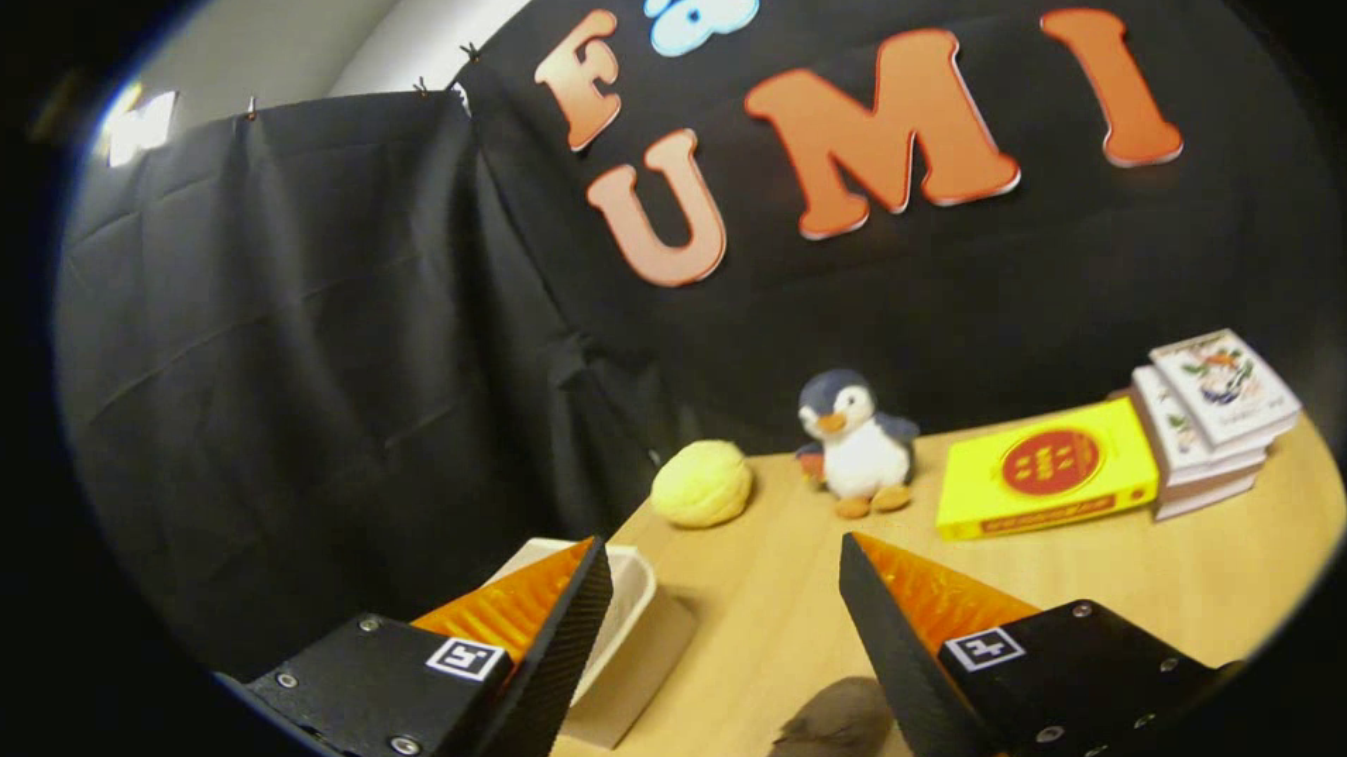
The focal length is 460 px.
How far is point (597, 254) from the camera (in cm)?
106.5
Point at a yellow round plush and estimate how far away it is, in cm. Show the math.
Position in the image: (701, 481)
Edge pixels: (653, 484), (751, 484)
Apparent size = 751 - 653 = 98 px
Real size ≈ 16.0 cm
Depth = focal length × real size / apparent size = 460 × 16.0 / 98 = 75.1 cm
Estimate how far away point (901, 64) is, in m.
0.53
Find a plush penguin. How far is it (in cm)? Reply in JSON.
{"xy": [865, 436], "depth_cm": 61.4}
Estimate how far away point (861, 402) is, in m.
0.61
